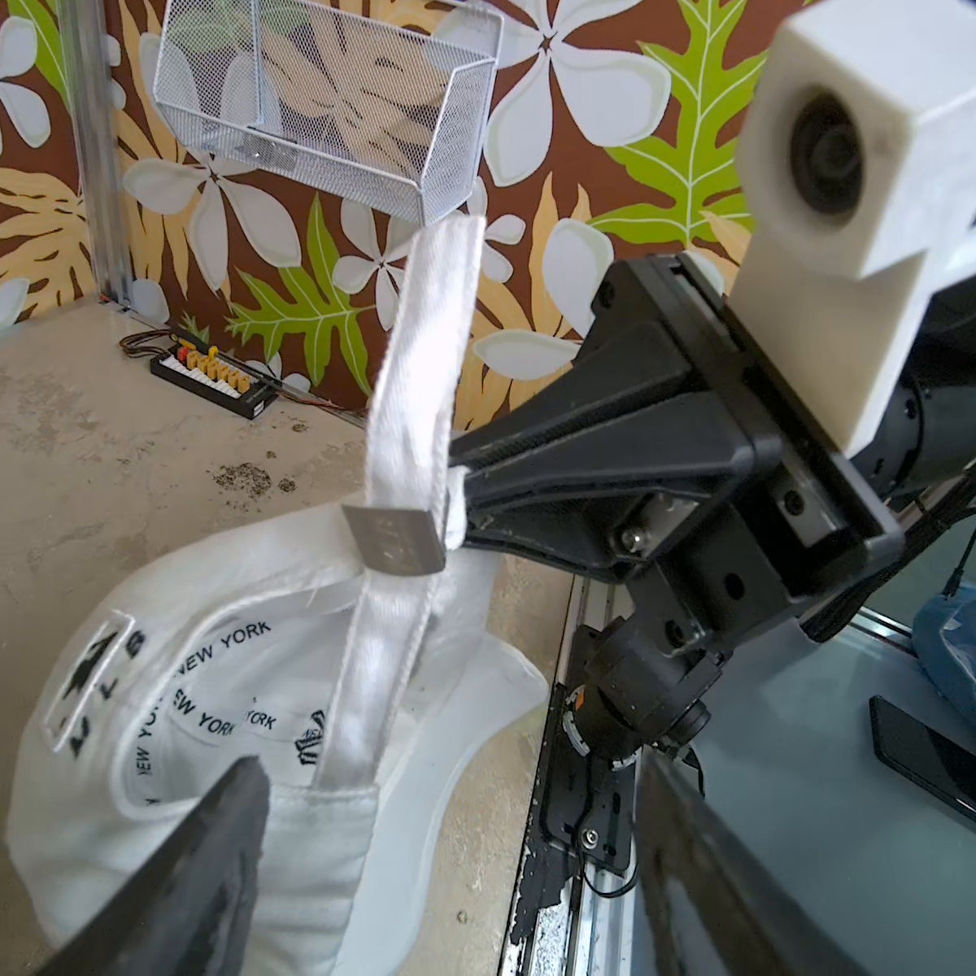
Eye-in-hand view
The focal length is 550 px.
To pick up the flat metal buckle, how wide is it across? A rough figure will do.
19 mm

